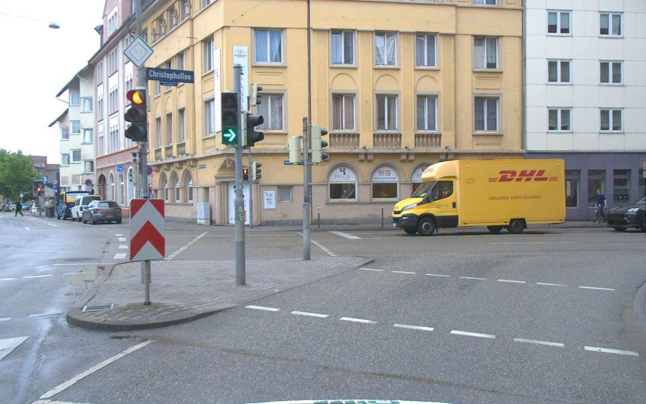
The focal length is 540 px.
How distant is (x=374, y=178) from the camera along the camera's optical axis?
29338 mm

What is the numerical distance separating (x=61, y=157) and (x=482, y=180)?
195ft

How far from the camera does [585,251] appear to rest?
14.8 m

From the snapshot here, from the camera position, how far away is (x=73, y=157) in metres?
60.5

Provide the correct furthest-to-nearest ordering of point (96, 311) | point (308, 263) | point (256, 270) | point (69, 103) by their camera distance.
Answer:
point (69, 103)
point (308, 263)
point (256, 270)
point (96, 311)

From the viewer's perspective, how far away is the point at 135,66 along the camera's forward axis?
9.00m

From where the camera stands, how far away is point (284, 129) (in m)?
28.3

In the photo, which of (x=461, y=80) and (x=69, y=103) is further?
(x=69, y=103)

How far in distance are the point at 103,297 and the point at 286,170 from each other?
2047cm

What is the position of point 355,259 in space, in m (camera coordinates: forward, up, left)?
(12.49, -1.34, -0.64)

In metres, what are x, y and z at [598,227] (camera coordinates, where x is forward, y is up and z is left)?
(24.25, -1.23, -12.04)

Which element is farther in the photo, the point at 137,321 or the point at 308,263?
the point at 308,263

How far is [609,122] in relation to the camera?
31046mm

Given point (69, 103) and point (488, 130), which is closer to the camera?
point (488, 130)

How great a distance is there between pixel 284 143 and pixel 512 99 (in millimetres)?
12913

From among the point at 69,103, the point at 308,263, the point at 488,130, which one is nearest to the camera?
the point at 308,263

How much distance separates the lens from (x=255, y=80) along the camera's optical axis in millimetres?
27905

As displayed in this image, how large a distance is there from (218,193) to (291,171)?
4084 millimetres

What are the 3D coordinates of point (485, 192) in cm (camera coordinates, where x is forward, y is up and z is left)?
(2127, 23, -614)

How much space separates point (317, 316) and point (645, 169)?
28.3 meters

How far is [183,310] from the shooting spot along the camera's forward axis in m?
6.95

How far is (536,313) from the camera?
7367mm

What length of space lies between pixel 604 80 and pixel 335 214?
17348 millimetres
